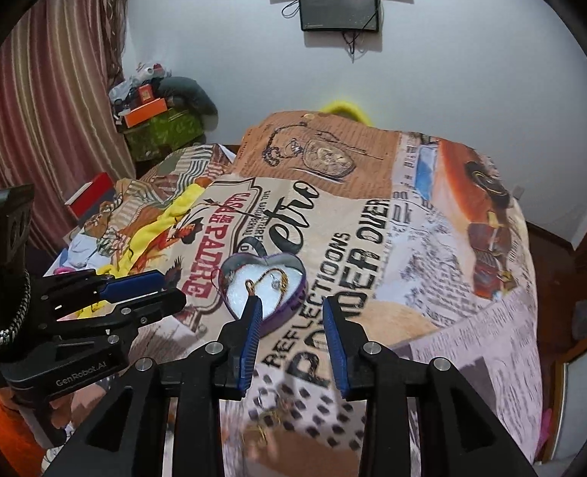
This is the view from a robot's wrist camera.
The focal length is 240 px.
<question>If I'm looking through this camera, how far away is point (395, 148)?</question>
<answer>Roughly 598 mm</answer>
<question>Do you have the bedspread in sight? Return a boolean.</question>
<answer>True</answer>
<question>Which is further into the scene, point (180, 415) or point (136, 114)?</question>
<answer>Point (136, 114)</answer>
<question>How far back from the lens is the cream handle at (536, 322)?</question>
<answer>No cream handle visible</answer>
